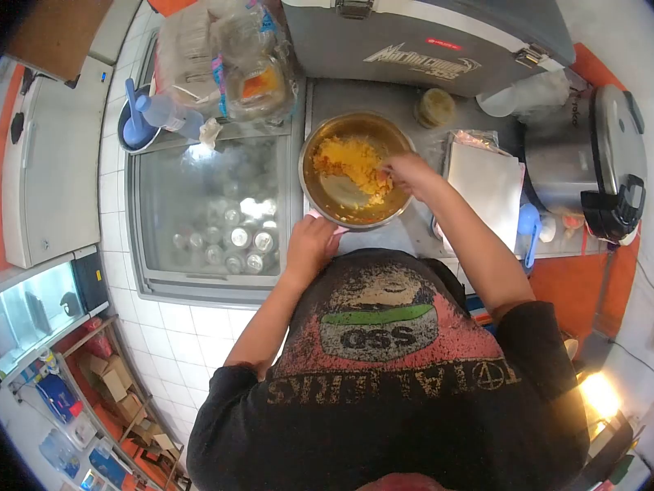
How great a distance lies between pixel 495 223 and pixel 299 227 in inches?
20.85

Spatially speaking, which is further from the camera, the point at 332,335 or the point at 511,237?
the point at 511,237

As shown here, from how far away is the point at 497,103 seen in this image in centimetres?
49.3

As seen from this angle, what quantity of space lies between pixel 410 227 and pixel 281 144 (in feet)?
1.285

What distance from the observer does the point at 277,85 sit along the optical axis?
1.475 feet

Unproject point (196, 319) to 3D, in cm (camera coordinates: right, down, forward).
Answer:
(-93.4, 52.6, 157.4)

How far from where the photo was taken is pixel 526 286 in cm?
29.4

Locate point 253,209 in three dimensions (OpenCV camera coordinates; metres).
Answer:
(-0.233, -0.113, 0.769)

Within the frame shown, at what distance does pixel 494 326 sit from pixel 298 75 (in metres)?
0.661

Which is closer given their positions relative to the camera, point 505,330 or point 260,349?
point 505,330

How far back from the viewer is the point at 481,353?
0.197m

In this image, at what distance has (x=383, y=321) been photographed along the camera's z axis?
0.270m

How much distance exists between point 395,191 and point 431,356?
0.434 metres

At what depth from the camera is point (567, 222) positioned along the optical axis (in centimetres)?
61.7

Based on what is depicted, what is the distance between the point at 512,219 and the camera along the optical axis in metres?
0.571

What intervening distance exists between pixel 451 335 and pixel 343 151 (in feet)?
1.445

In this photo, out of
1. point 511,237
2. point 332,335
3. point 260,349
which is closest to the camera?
point 332,335

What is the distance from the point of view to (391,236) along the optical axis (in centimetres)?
60.4

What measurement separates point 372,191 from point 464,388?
0.483 m

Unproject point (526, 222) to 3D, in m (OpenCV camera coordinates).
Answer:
(0.613, -0.069, 0.594)

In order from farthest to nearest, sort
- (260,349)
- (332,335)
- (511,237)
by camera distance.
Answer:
(511,237) → (260,349) → (332,335)

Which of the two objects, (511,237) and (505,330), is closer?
(505,330)

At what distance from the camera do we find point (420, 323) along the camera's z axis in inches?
10.03
